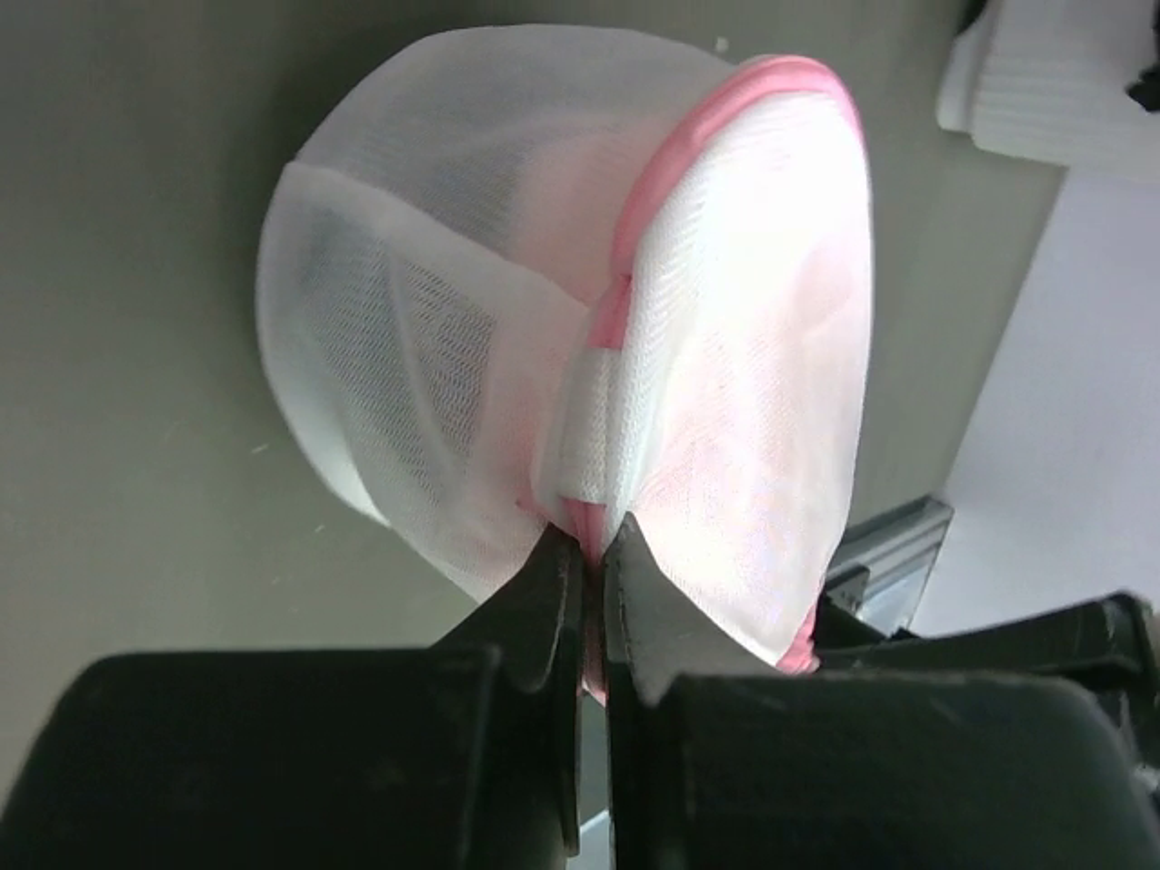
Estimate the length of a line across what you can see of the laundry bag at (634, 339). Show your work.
True size ≈ 18.2 cm
Endpoints: (257, 282), (863, 375)
Apparent size = √((863 - 257)² + (375 - 282)²) = 613 px
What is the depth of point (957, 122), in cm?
43.1
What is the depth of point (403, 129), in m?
0.169
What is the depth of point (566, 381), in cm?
12.2
